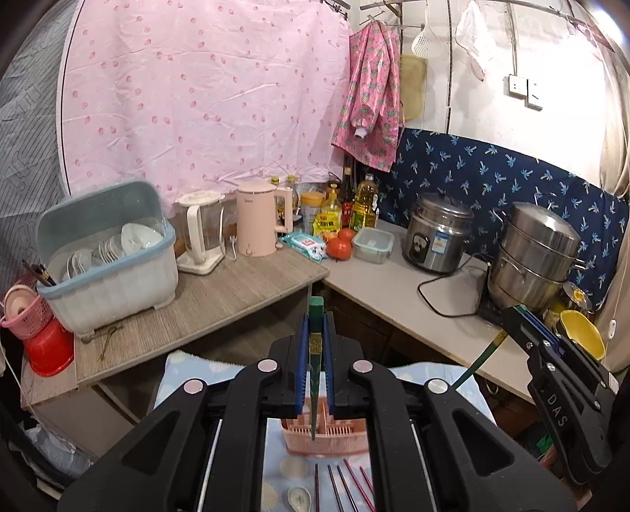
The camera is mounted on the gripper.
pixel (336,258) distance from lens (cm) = 89.3
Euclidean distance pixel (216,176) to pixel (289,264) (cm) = 40.4
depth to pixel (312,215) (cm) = 98.7
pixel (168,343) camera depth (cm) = 45.0
